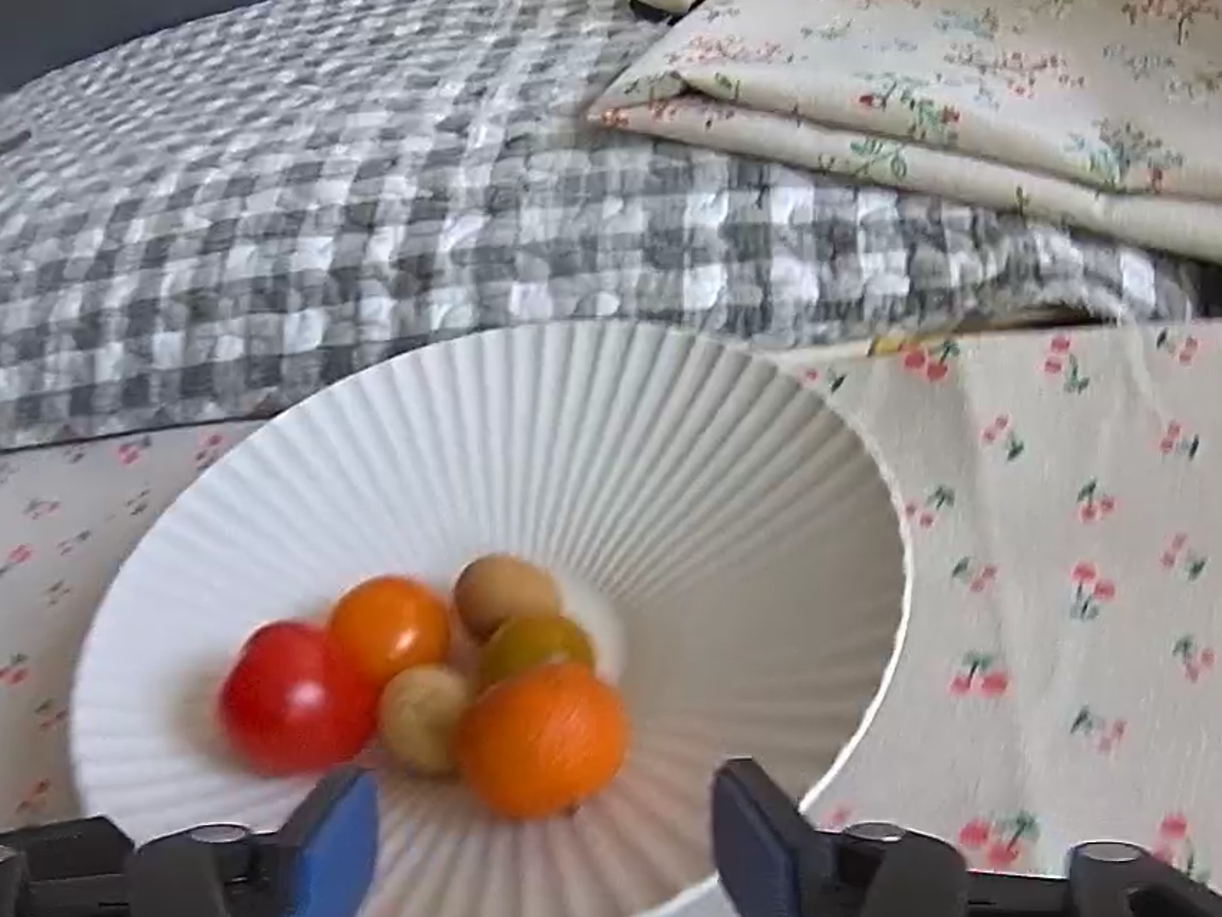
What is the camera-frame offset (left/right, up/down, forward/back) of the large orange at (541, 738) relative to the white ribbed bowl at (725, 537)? Left by 0.048 m, down by 0.041 m, back by 0.060 m
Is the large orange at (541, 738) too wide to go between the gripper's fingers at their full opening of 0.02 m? Yes
